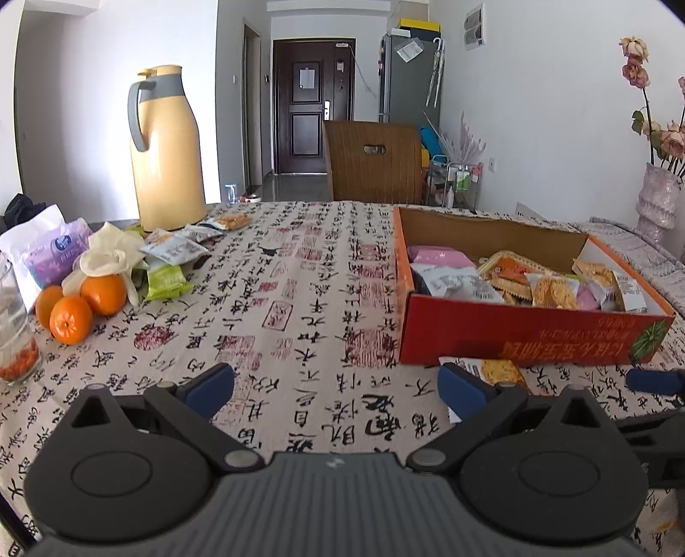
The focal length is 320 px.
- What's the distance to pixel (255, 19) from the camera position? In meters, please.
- 2.679m
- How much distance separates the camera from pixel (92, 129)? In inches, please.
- 82.3in
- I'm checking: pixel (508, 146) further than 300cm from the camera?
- no
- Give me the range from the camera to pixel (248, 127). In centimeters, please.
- 334.9cm
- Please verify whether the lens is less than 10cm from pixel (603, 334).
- no
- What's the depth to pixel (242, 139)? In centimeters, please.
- 301.0cm
